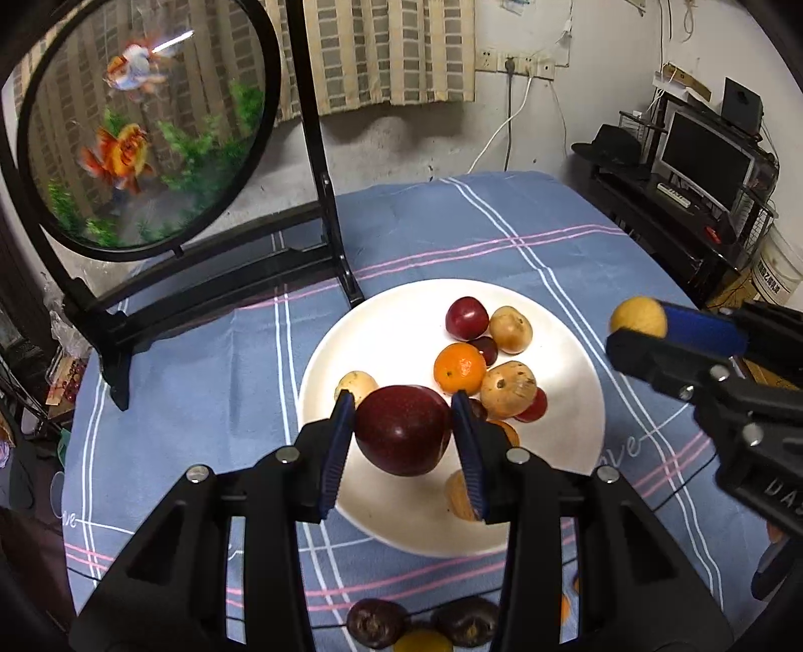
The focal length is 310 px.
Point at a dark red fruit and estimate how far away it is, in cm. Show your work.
Pixel: (466, 318)
Edges: (449, 333), (482, 305)
Span in pixels = √((482 − 449)² + (333 − 305)²) = 43 px
Actual span ≈ 4.0 cm
Distance = focal length × actual span ÷ span in pixels = 310 × 4.0 ÷ 43 = 28.8 cm
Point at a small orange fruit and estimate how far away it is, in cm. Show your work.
Pixel: (458, 367)
Edges: (451, 393), (468, 343)
Span in pixels = √((468 − 451)² + (393 − 343)²) = 53 px
Actual span ≈ 4.2 cm
Distance = focal length × actual span ÷ span in pixels = 310 × 4.2 ÷ 53 = 24.6 cm
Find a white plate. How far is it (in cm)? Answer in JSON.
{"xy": [394, 336], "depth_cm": 30.0}
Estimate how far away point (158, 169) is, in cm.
19.3
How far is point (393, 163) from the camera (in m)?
0.929
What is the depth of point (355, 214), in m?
0.453
